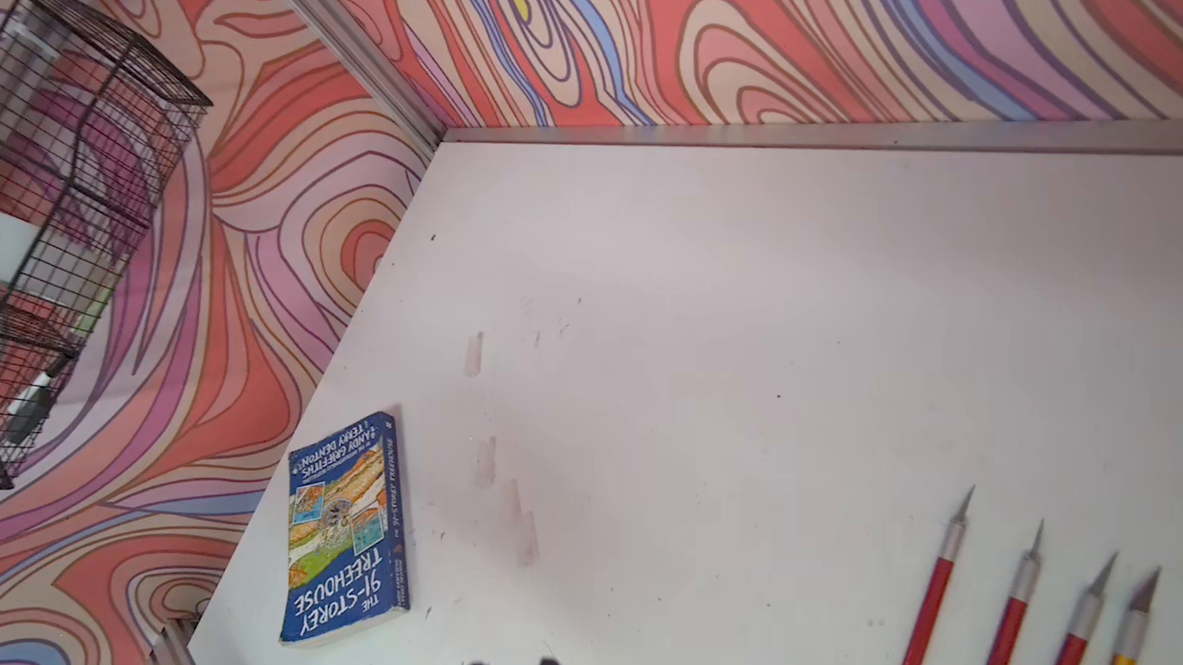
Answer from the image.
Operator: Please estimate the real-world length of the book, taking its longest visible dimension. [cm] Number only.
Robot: 19.7
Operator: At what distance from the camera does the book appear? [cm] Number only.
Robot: 52.2
